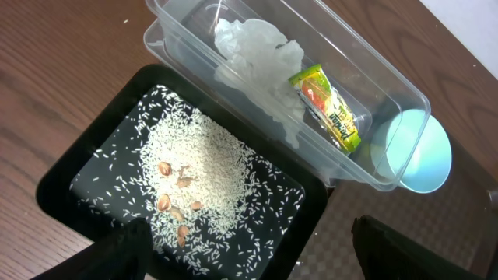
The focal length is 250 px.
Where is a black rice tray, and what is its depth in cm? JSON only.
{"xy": [241, 204], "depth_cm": 32.3}
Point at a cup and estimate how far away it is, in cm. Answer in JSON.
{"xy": [424, 177], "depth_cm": 37.4}
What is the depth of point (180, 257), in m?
0.295
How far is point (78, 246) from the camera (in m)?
0.270
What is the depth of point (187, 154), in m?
0.312
